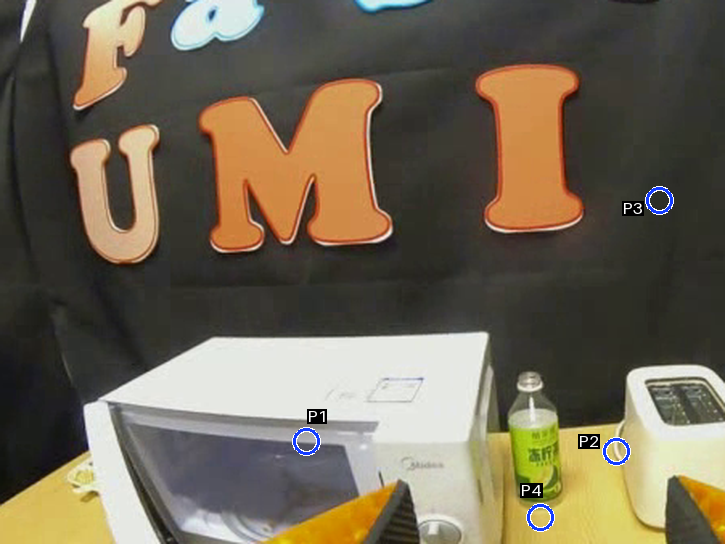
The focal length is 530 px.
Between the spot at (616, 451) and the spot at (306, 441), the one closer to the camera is the spot at (306, 441).
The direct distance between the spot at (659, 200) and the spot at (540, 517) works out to 0.611 metres.
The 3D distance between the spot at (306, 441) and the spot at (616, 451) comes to 0.485 metres.
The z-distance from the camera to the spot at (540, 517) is 0.538 metres.
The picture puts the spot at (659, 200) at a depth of 0.747 metres.
